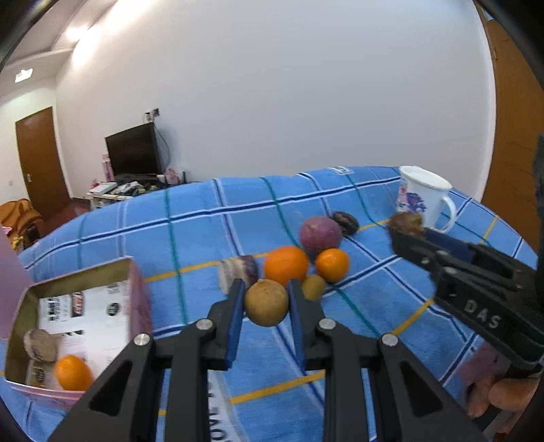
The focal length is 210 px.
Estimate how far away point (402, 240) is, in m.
0.126
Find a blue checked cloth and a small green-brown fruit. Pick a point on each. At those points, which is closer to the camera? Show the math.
Blue checked cloth: pixel (204, 238), depth: about 26.5 cm
Small green-brown fruit: pixel (313, 286), depth: about 18.8 cm
Depths: 18.8 < 26.5
Closer to the camera: small green-brown fruit
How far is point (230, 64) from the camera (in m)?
0.993
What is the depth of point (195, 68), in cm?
105.3
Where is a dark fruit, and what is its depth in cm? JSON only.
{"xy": [345, 223], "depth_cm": 27.8}
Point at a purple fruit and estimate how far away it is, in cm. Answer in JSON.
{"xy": [320, 235], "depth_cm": 22.7}
